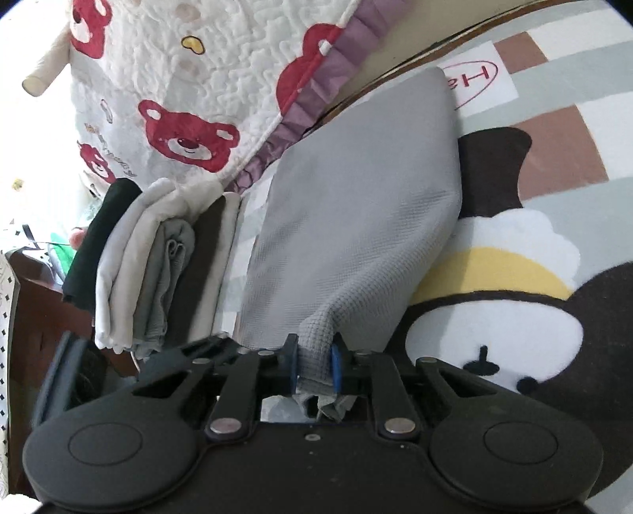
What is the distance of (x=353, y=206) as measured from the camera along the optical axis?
0.806 feet

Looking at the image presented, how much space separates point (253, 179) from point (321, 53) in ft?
1.144

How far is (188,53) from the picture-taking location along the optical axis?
334 millimetres

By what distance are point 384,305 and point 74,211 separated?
152.3cm

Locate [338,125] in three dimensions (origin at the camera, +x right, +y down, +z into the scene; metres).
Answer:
(0.031, -0.177, 0.319)

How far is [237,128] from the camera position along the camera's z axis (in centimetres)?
51.1

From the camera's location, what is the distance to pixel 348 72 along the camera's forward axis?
334 millimetres

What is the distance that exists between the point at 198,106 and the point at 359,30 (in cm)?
33.1

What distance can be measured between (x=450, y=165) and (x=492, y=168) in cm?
3.3

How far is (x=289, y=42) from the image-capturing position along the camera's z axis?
0.993 ft

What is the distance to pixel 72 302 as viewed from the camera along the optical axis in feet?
1.195

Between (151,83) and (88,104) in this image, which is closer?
(151,83)

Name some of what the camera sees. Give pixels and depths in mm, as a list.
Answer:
- bear quilt [220,91]: 416 mm
- cartoon blanket [554,206]: 135 mm
- grey knit cloth [348,221]: 247 mm

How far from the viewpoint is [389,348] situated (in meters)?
0.208

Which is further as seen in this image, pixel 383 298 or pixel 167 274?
pixel 167 274

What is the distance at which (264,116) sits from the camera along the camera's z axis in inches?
17.97

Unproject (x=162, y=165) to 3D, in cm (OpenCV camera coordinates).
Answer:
(-40.3, -29.2, 68.2)

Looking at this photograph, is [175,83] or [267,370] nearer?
[267,370]
